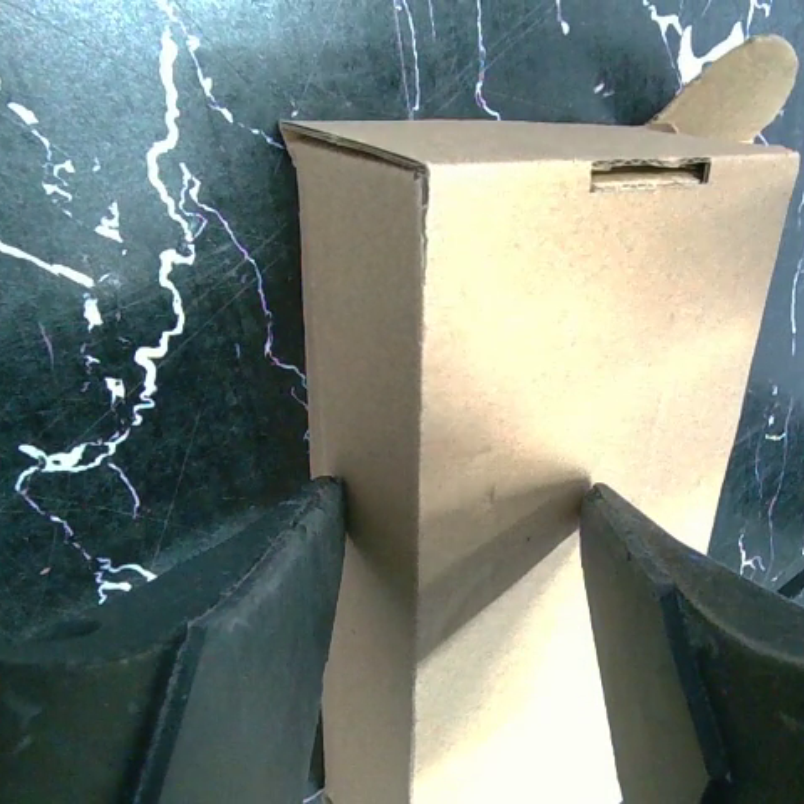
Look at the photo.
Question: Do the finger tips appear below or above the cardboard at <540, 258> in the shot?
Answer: below

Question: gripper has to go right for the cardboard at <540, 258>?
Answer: yes

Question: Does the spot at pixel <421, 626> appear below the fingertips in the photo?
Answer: yes

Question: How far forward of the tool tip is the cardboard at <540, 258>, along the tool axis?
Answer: 0.9 cm

